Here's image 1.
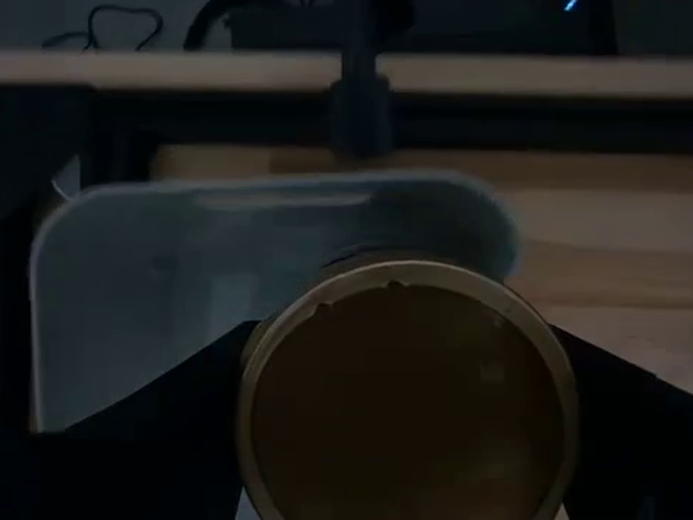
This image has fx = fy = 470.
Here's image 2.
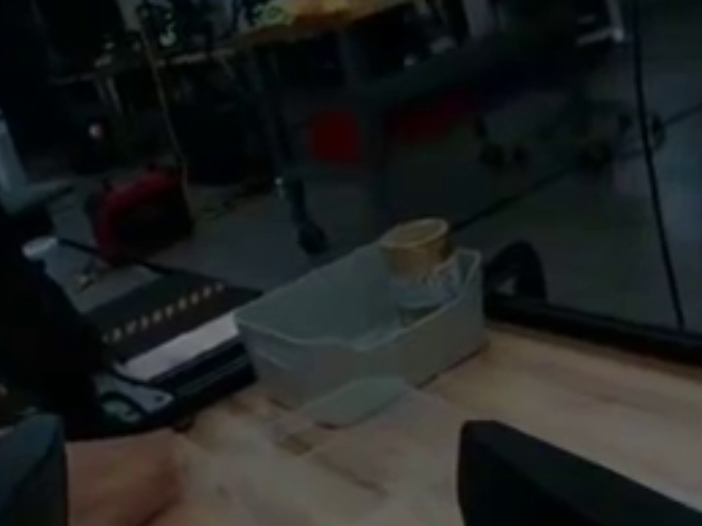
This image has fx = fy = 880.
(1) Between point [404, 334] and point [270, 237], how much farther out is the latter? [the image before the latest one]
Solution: Roughly 10.6 cm
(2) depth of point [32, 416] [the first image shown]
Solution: Roughly 21.5 cm
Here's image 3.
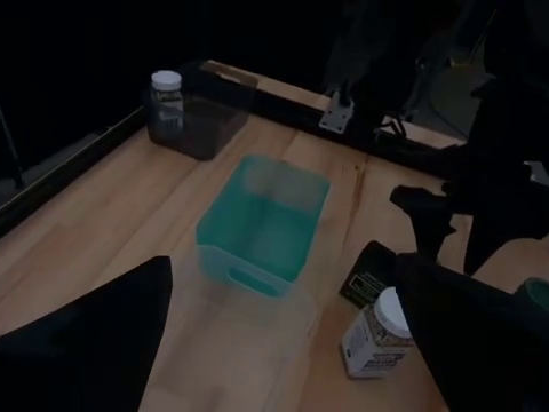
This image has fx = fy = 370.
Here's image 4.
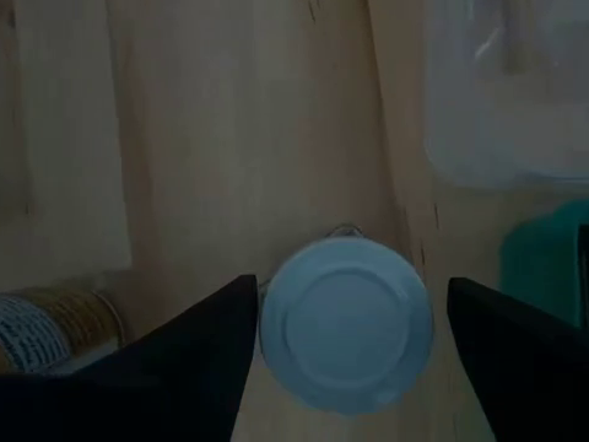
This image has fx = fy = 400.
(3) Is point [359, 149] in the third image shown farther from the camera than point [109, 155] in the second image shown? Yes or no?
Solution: No
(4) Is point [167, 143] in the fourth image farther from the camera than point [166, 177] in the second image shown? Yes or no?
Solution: No
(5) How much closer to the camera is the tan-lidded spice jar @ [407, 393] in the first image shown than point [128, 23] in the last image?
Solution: 13.5 cm
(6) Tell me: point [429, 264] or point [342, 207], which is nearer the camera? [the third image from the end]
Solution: Point [429, 264]
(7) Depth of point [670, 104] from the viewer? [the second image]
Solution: Roughly 362.6 cm
